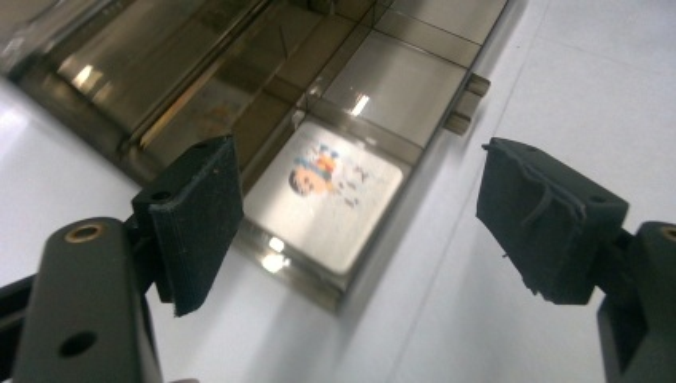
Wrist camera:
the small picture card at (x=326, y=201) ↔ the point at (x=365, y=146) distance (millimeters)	37
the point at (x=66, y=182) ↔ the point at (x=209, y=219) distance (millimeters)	143
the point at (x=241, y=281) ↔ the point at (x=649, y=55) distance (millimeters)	256
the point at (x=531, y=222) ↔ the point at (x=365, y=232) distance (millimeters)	83
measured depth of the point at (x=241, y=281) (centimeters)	15.4
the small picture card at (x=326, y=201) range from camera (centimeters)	16.7
